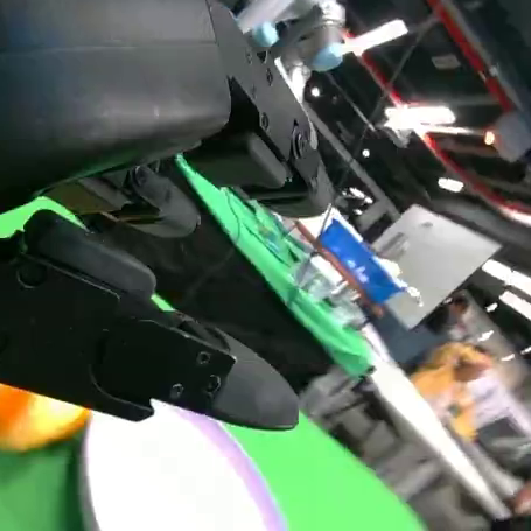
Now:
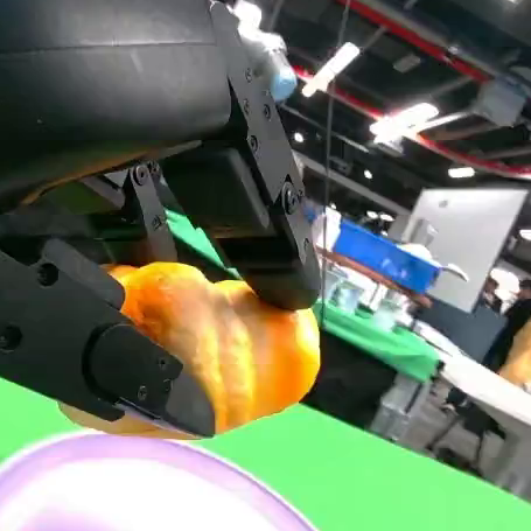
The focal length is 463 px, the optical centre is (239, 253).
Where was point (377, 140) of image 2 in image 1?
[387, 124]
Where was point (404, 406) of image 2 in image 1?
[329, 391]
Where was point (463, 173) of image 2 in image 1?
[452, 186]
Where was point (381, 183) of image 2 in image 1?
[374, 165]
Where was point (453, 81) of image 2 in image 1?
[480, 98]
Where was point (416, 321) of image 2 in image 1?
[365, 324]
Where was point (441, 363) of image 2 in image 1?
[373, 367]
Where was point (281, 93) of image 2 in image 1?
[325, 64]
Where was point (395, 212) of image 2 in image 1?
[376, 198]
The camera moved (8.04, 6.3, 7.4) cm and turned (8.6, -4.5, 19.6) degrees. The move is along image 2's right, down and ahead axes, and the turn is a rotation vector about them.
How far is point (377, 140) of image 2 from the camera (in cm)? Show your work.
In image 1: (387, 124)
Lens distortion: small
Corrected for the turn = (387, 124) rotated by (-8.6, 4.5, -19.6) degrees = (381, 146)
Disparity in y = 146 - 140 = 6 px, too small to triangulate
Estimated depth ≈ 627.1 cm
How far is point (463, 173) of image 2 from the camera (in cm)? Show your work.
In image 1: (452, 186)
Lens distortion: small
Corrected for the turn = (452, 186) rotated by (-8.6, 4.5, -19.6) degrees = (468, 179)
Disparity in y = 179 - 173 = 6 px, too small to triangulate
Estimated depth ≈ 619.9 cm
